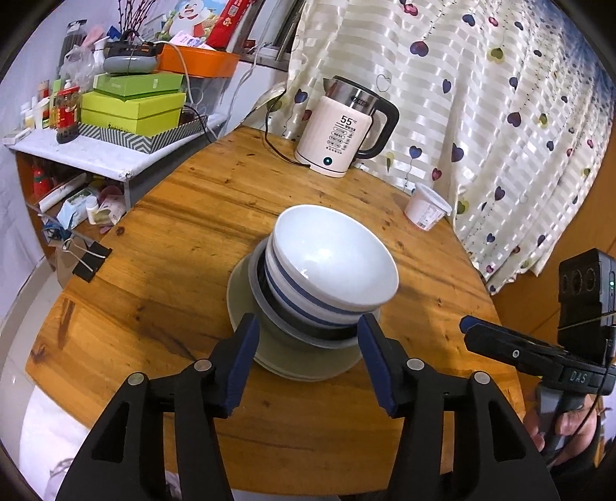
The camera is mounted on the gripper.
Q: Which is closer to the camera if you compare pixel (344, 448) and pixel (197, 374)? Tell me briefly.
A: Pixel (197, 374), by the look of it.
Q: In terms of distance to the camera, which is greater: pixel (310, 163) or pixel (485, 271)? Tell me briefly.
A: That would be pixel (485, 271).
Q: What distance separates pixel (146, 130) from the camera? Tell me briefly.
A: Its depth is about 13.6 inches.
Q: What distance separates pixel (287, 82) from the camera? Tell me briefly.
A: Looks like 19.5 inches.
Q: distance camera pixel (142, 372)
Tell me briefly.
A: 5.8 inches, roughly.
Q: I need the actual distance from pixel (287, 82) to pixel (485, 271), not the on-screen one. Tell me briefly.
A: Straight line: 45.7 inches.
